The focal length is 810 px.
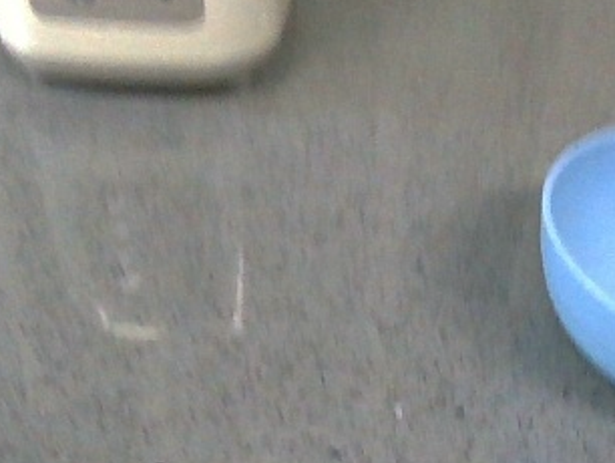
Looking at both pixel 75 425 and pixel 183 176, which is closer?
pixel 75 425

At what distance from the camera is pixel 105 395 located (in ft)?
0.913

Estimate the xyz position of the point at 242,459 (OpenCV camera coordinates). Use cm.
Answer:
(-2.1, 7.5, 25.8)

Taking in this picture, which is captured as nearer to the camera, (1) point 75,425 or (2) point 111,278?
(1) point 75,425

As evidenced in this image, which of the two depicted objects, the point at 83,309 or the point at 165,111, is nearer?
the point at 83,309

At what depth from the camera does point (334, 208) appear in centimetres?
36.7

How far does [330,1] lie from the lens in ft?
1.791

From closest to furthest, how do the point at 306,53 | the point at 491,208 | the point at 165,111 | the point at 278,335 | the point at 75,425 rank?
the point at 75,425 → the point at 278,335 → the point at 491,208 → the point at 165,111 → the point at 306,53

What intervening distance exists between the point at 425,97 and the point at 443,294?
0.159 metres

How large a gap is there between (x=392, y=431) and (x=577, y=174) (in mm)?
120

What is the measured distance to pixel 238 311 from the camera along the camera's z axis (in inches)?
12.33

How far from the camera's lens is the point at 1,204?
1.187 feet

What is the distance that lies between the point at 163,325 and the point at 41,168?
0.124m

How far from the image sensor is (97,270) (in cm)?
32.9

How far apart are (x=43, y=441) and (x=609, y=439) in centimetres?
19.3

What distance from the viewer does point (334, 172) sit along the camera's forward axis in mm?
390

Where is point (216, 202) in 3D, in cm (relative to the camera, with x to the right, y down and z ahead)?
(-4.1, -1.2, 36.8)

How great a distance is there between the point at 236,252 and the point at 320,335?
0.059 m

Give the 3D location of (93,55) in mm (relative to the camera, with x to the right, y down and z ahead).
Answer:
(-107, -87, 417)

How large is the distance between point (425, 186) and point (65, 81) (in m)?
0.205

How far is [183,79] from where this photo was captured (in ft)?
1.402

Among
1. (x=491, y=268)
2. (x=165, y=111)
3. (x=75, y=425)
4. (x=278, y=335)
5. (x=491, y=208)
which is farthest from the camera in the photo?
(x=165, y=111)

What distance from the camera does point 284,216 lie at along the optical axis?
36.2cm
